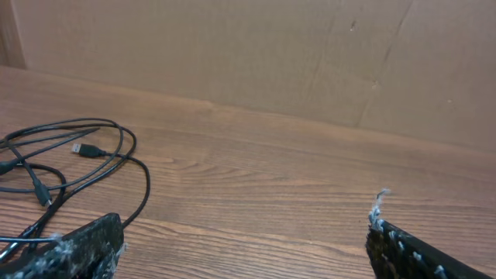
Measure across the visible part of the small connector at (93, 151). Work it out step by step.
True size ~ 4.6 cm
Opposite edges: (72, 148), (105, 153)
Apparent size = sqrt((105 - 72)**2 + (153 - 148)**2) = 33 px
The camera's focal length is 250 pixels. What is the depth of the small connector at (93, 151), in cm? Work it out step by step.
Distance = focal length * true size / apparent size = 250 * 4.6 / 33 = 34.8 cm
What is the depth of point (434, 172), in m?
0.511
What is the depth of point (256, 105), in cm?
62.2
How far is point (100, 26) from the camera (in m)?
0.545
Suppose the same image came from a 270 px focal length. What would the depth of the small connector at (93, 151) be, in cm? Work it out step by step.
Distance = focal length * true size / apparent size = 270 * 4.6 / 33 = 37.6 cm
